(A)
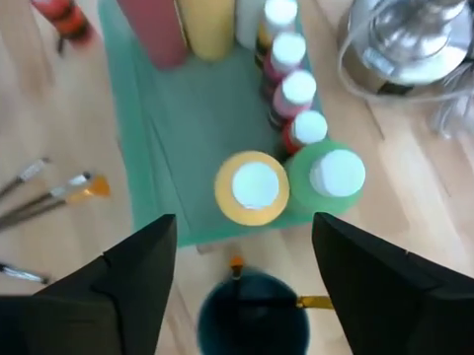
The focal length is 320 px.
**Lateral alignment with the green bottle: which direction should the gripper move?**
right

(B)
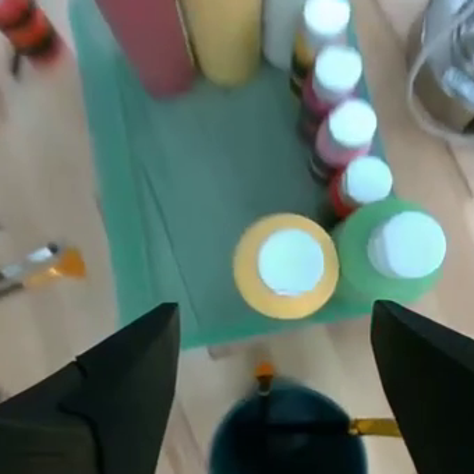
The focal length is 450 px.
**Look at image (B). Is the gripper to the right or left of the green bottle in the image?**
left

